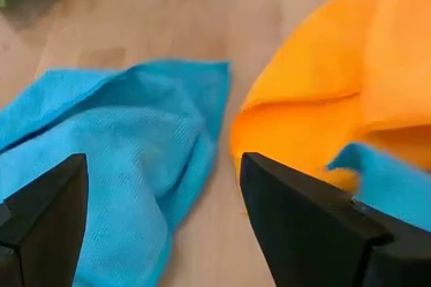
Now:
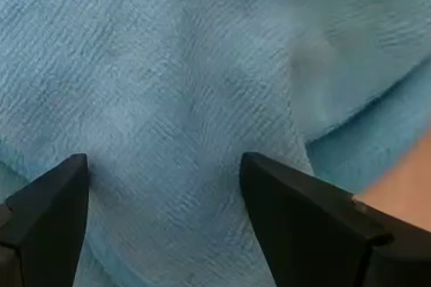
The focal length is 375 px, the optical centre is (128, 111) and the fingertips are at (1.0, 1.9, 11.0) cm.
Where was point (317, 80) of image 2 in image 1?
[156, 165]
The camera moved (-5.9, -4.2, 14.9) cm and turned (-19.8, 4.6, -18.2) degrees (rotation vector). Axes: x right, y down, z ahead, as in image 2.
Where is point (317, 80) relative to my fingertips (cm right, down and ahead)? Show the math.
In image 1: (156, 165)
Lens distortion: small
With the camera's turn undone = (156, 165) rotated by (19.8, -4.6, 18.2) degrees = (128, 37)
Shift in x = 128 - 317 = -189 px
Pixels from centre = 128 - 128 = 0 px
Depth = (focal length * move right - pixels from centre * move ahead) / shift = (375 * (-5.9) - 0 * 14.9) / (-189) = (-2212.5 - 0) / (-189) = -2212.5 / (-189) = 11.7 cm
Right of the camera = (x - centre x) * depth / focal length = (317 - 128) * 11.7 / 375 = 5.9 cm
Down from the camera = (y - centre y) * depth / focal length = (80 - 111) * 11.7 / 375 = -1.0 cm
Offset = (right, down, depth) - fingertips = (5.9, -1.0, 11.7) - (1.0, 1.9, 11.0) = (4.9, -2.9, 0.7) cm
Is that point where the fingertips would close? no
